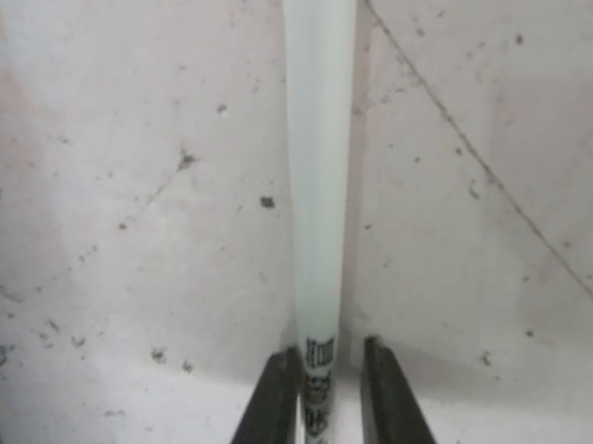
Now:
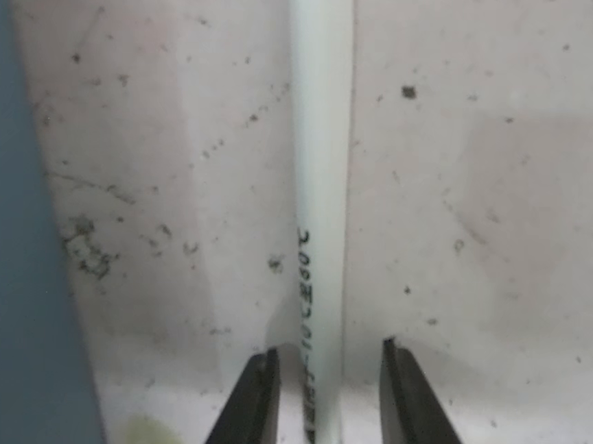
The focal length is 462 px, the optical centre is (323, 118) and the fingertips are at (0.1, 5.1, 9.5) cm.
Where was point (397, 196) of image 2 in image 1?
[267, 295]
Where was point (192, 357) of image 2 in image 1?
[91, 435]
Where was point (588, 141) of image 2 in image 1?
[448, 244]
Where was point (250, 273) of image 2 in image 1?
[136, 363]
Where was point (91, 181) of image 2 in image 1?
out of view
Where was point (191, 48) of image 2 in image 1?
[56, 164]
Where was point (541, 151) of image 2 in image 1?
[402, 254]
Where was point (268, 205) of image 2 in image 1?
[145, 304]
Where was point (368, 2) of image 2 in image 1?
[219, 120]
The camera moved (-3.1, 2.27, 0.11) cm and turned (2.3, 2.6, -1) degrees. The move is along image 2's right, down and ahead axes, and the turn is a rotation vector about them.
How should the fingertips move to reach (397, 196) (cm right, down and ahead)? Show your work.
Same point in image 1: (267, 295)
Lens distortion: small
With the camera's turn undone = (267, 295) rotated by (-2.3, -2.6, 1) degrees = (241, 317)
Disparity in x = 241 - 397 = -156 px
Pixels from centre = 241 - 323 = -82 px
Depth = (focal length · move right - pixels from centre · move ahead) / disparity = (462 · (-3.1) - (-82) · 0.11) / (-156) = (-1432.2 - (-9.02)) / (-156) = -1423.18 / (-156) = 9.1 cm
Right of the camera = (x - centre x) · depth / focal length = (397 - 323) · 9.1 / 462 = 1.5 cm
Down from the camera = (y - centre y) · depth / focal length = (196 - 118) · 9.1 / 462 = 1.5 cm
From the fingertips = (right, down, depth) - fingertips = (1.5, 1.5, 9.1) - (0.1, 5.1, 9.5) = (1.4, -3.6, -0.4) cm
Is that point where the fingertips would close? no
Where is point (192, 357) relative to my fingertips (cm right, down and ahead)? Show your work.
Same point in image 1: (91, 435)
Lens distortion: small
With the camera's turn undone = (91, 435) rotated by (-2.3, -2.6, 1) degrees = (51, 467)
Disparity in x = 51 - 192 = -141 px
Pixels from centre = 51 - 323 = -272 px
Depth = (focal length · move right - pixels from centre · move ahead) / disparity = (462 · (-3.1) - (-272) · 0.11) / (-141) = (-1432.2 - (-29.92)) / (-141) = -1402.28 / (-141) = 9.9 cm
Right of the camera ≈ -2.8 cm
Down from the camera ≈ 4.8 cm
From the fingertips = (right, down, depth) - fingertips = (-2.8, 4.8, 9.9) - (0.1, 5.1, 9.5) = (-2.9, -0.3, 0.4) cm
Is that point where the fingertips would close? maybe
